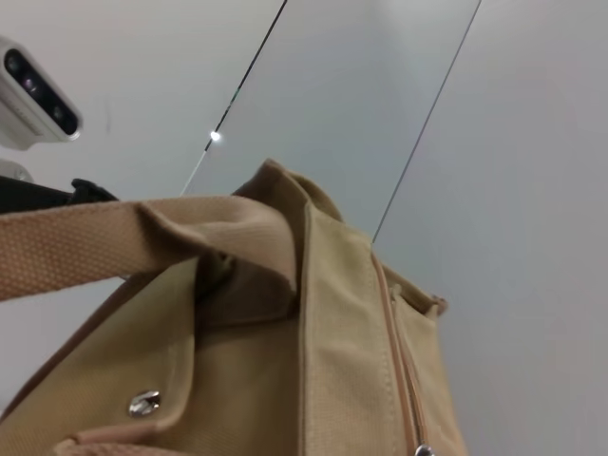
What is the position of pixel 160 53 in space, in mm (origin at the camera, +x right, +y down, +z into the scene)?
(-231, -270, 890)

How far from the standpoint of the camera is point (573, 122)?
2.177 feet

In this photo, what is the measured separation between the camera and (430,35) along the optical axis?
82.6 centimetres

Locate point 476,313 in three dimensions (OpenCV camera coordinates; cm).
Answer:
(17.9, 9.0, 62.2)

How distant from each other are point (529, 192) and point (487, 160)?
0.227ft

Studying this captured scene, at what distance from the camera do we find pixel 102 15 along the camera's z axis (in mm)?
809

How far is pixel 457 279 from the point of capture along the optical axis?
64.9cm

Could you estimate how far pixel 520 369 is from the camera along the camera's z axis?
0.58m

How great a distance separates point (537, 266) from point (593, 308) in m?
0.07

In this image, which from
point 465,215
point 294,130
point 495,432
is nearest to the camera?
point 495,432

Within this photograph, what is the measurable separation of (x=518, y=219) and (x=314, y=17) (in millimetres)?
526

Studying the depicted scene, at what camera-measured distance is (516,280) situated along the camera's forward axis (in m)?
0.62

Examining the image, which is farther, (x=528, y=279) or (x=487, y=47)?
(x=487, y=47)

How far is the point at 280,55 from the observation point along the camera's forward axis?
974 mm

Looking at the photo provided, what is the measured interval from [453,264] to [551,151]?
170 millimetres

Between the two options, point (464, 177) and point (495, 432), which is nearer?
point (495, 432)

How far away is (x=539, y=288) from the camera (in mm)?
602

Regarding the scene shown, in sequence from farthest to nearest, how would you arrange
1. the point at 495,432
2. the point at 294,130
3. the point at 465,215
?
the point at 294,130
the point at 465,215
the point at 495,432

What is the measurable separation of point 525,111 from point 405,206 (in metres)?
0.18

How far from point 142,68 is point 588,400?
28.78 inches

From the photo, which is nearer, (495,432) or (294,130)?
(495,432)

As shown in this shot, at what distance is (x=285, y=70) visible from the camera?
37.41 inches

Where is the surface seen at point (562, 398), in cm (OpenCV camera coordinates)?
(23.8, 16.0, 54.8)
